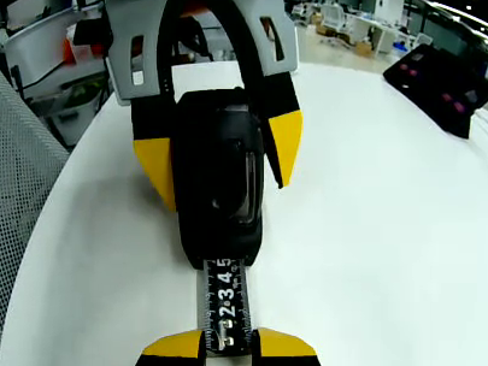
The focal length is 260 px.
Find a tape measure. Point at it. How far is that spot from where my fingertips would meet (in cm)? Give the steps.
Where the fingertips would meet: pixel (236, 320), depth ≈ 12.5 cm
Tape measure: pixel (224, 294), depth ≈ 12.9 cm
Forward = object depth − fingertip depth = 12.9 − 12.5 = 0.4 cm
Right of the fingertips ≈ -0.6 cm
Down from the fingertips ≈ -1.4 cm
Distance = √(forward² + right² + down²) = √(0.4² + (-0.6)² + (-1.4)²) = 1.6 cm
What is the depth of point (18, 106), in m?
0.198
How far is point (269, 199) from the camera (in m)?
0.192
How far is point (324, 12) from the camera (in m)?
2.934
